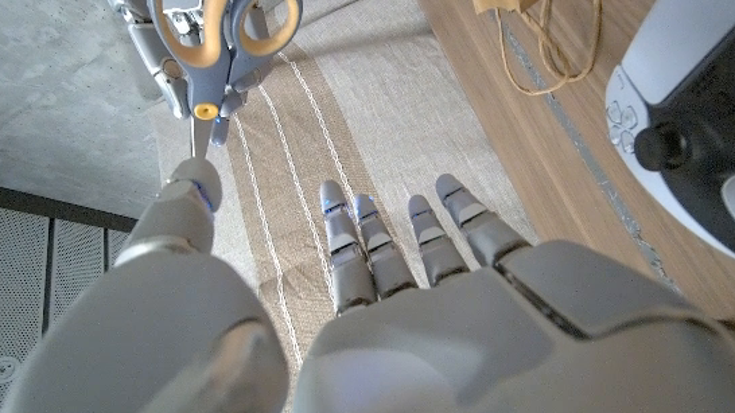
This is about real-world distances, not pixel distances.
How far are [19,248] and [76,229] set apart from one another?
0.190 metres

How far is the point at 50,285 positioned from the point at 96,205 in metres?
0.369

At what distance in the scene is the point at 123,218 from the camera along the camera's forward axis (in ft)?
4.672

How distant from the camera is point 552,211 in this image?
419 mm

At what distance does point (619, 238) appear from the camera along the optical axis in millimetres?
288

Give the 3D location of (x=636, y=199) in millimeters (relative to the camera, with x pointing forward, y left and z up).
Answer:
(245, -215, 5)

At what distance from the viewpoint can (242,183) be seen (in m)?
0.758

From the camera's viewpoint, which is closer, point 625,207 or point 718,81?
point 718,81

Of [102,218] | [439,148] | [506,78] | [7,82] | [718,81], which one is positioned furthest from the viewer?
[102,218]

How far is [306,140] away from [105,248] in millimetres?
1199

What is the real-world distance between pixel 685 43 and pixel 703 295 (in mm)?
193

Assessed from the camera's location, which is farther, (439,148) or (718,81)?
(439,148)

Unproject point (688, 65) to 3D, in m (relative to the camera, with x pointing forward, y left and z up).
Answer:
(0.112, -0.116, 0.047)

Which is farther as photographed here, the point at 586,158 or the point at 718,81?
the point at 586,158

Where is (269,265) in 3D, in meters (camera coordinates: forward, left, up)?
(0.664, 0.219, -0.122)

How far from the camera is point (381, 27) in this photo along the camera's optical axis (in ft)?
2.514

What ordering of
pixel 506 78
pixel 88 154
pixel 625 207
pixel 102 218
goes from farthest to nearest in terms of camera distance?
pixel 102 218
pixel 88 154
pixel 506 78
pixel 625 207

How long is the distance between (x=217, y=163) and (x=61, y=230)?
91.7 centimetres

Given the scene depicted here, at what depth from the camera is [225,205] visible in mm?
758

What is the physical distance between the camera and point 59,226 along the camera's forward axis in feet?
3.856

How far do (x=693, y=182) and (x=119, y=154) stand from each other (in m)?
1.480

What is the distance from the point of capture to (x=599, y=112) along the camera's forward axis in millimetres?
247

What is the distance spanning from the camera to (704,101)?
0.365ft
